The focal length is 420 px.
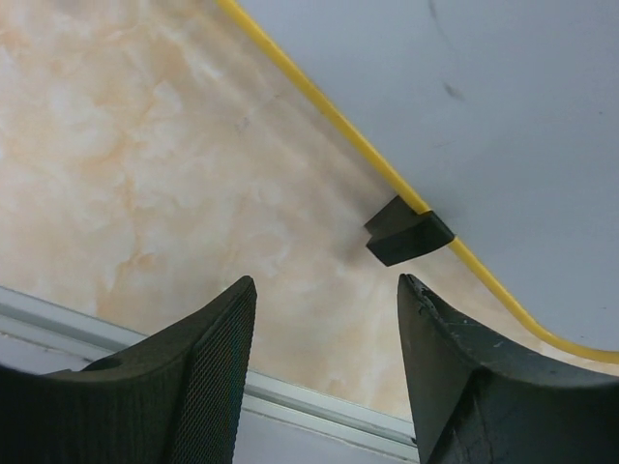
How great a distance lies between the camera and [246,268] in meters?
0.184

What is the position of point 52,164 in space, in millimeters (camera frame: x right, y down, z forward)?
(-102, -27, 169)

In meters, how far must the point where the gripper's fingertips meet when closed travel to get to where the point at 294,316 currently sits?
0.048

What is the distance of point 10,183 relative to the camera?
0.171m

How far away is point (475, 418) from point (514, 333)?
14.6 centimetres

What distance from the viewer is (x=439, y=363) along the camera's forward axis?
0.302 feet

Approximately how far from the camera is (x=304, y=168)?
0.562 ft

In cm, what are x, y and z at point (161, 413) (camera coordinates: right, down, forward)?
(-2.3, 2.8, 6.6)

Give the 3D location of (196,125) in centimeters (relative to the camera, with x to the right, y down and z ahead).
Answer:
(-4.4, -4.2, 16.6)

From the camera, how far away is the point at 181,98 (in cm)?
16.3

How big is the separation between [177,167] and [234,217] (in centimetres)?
3.0

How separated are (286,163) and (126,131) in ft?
0.209

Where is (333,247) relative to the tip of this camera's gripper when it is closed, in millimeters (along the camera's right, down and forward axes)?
(4, -12, 33)

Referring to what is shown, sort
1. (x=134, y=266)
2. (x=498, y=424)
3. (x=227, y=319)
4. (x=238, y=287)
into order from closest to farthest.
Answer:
(x=498, y=424) → (x=227, y=319) → (x=238, y=287) → (x=134, y=266)

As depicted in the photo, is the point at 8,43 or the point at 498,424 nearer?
the point at 498,424

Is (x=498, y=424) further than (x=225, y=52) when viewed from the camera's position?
No

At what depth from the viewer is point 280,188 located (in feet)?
0.570

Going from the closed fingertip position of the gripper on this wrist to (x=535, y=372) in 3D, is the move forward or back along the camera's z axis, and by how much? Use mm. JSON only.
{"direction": "back", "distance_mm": 80}

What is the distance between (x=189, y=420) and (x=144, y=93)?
12.8 centimetres

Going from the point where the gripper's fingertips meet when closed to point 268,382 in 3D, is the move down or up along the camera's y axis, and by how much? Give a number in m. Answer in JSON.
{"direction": "down", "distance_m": 0.056}

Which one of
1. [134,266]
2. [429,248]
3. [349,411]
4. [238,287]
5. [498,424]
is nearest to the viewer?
[498,424]

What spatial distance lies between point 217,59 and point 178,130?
31 millimetres

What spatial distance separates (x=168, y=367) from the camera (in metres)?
0.070

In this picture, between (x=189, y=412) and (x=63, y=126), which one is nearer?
(x=189, y=412)

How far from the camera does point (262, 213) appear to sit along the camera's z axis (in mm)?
177

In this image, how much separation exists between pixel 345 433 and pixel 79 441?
21.2cm

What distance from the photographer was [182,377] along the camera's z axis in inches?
2.96
